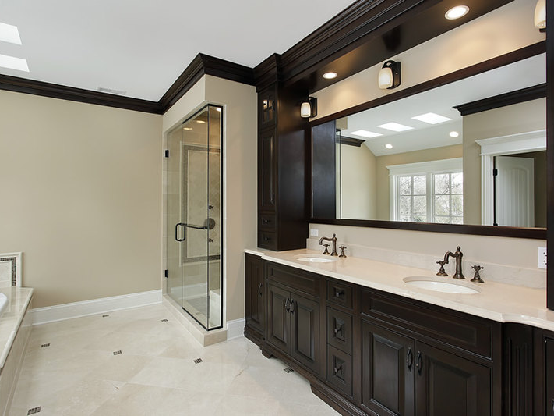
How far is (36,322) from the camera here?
3432 millimetres

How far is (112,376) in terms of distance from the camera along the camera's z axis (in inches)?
94.9

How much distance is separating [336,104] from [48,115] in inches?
130

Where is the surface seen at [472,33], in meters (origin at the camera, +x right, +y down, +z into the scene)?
(1.21, -1.08, 1.94)

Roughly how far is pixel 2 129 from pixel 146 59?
1.87 meters

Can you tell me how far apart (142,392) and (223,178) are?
1914mm

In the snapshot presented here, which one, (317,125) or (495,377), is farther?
(317,125)

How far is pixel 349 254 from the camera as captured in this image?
274 cm

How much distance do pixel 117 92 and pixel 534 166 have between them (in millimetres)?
4126

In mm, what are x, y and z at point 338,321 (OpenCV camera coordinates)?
(410, 761, 2067)

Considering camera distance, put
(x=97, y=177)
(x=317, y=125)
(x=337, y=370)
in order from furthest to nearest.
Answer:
(x=97, y=177) > (x=317, y=125) > (x=337, y=370)

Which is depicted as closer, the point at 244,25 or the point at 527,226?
the point at 527,226

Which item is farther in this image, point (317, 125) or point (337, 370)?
point (317, 125)

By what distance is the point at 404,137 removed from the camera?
2.39 m

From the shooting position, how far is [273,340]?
268cm

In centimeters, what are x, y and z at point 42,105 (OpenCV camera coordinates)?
(-273, -118, 350)

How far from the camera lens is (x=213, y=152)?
10.5ft

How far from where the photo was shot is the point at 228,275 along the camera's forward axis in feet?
10.1

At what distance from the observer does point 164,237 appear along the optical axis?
168 inches

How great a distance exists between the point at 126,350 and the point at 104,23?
2.81 meters

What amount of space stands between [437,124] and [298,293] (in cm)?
158

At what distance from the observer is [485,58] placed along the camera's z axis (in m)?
1.88

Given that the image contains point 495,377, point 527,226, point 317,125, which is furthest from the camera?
point 317,125
